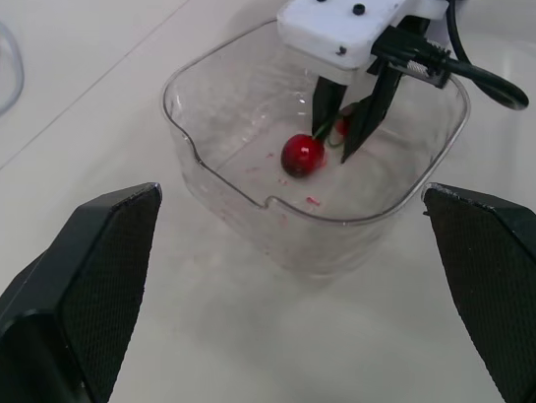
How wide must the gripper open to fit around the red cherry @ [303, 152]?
30 mm
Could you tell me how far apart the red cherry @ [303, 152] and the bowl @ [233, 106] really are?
76 mm
